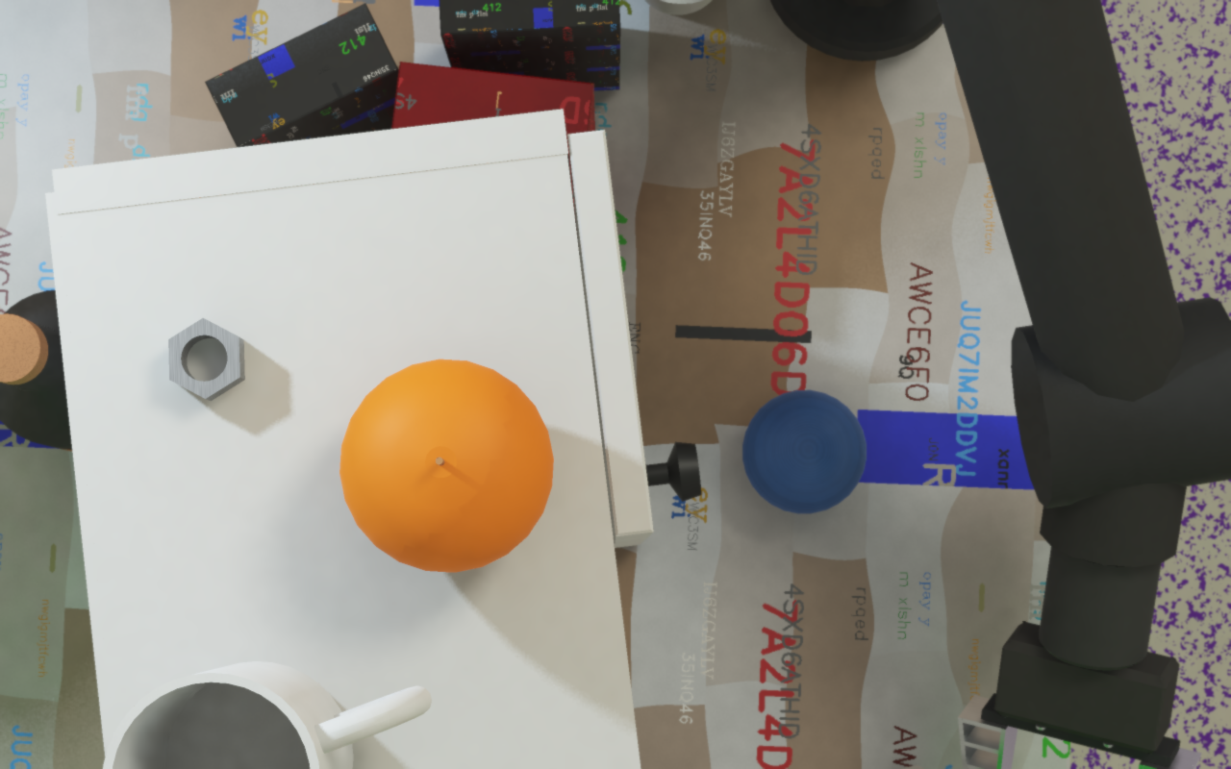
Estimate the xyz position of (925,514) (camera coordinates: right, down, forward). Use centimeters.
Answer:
(17.0, 7.2, 147.5)

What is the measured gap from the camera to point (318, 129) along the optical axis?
136.9cm

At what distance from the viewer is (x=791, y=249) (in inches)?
58.45

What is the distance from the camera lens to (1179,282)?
2.406 meters

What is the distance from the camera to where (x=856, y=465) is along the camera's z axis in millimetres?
1424

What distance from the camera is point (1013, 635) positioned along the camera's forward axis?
1.324m

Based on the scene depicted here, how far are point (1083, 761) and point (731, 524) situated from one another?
1.001m

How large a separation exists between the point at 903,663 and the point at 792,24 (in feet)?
1.165

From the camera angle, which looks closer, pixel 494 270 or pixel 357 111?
pixel 494 270

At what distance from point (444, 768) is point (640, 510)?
0.387ft

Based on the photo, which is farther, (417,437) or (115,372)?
(115,372)

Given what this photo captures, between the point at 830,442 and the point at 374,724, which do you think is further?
the point at 830,442

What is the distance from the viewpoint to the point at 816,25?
1.458 m

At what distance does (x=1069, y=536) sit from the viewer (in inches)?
49.87

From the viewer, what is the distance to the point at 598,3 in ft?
4.314

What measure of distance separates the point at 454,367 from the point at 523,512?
0.056 meters

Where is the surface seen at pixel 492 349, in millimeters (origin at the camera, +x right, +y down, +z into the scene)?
(-45, -13, 989)
